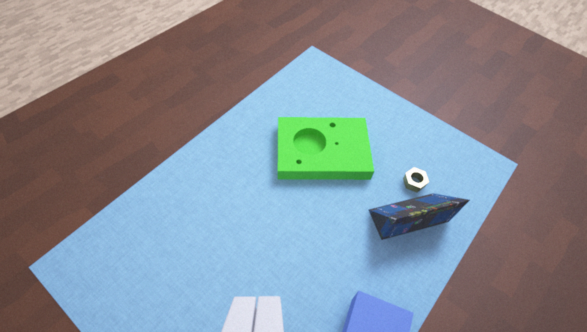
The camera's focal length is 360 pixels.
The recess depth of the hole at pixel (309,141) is 14 millimetres.
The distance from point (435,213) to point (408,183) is 64 millimetres.
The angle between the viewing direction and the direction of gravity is 33°.
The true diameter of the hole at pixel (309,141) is 43 millimetres.
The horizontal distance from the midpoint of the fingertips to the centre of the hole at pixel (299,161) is 226 millimetres.
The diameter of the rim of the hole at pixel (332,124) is 9 millimetres.
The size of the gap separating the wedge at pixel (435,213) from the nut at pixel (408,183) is 6 millimetres.
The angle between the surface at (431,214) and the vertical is 0°.
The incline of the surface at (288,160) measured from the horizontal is 0°.
